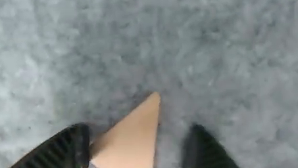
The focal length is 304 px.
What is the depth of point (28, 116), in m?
0.112
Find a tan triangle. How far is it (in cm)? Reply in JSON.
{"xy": [132, 154], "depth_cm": 11.3}
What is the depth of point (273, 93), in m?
0.106
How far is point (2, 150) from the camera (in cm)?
11.8
